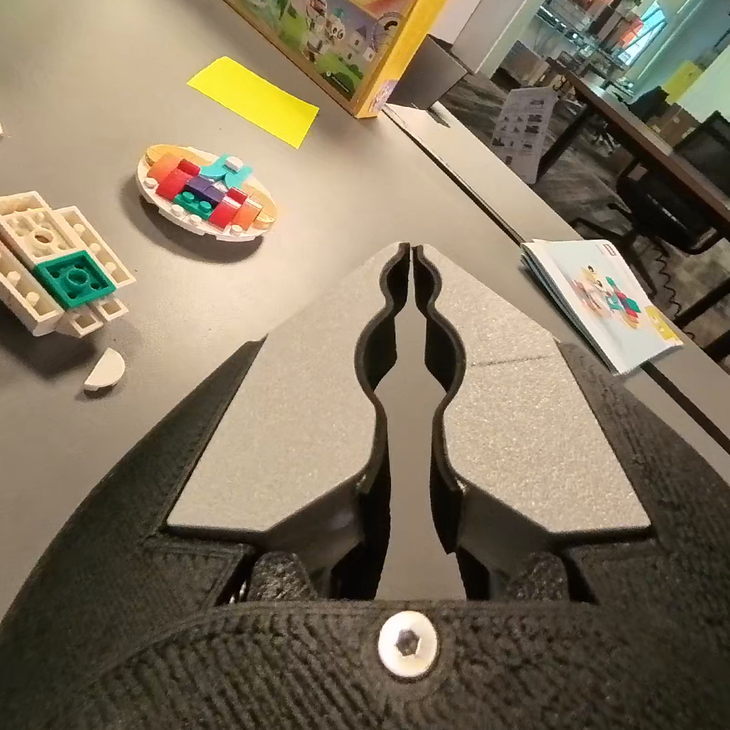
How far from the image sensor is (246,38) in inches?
15.82

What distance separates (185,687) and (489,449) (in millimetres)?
45

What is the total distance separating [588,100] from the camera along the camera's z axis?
6.561 feet

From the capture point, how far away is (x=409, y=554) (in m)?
0.188

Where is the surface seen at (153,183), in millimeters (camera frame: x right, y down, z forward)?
(-90, -80, 220)

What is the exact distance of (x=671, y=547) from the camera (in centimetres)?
6.3

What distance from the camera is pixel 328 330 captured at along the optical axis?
10.1cm

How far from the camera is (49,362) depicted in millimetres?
165

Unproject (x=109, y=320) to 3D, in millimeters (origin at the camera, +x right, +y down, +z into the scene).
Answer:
(-80, -16, 171)

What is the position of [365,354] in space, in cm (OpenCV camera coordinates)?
(0.1, -0.3, 9.7)

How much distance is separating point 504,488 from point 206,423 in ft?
0.153

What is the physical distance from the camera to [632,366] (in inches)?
15.01

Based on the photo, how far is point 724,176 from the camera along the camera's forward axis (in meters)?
2.476

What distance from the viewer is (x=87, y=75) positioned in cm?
26.1
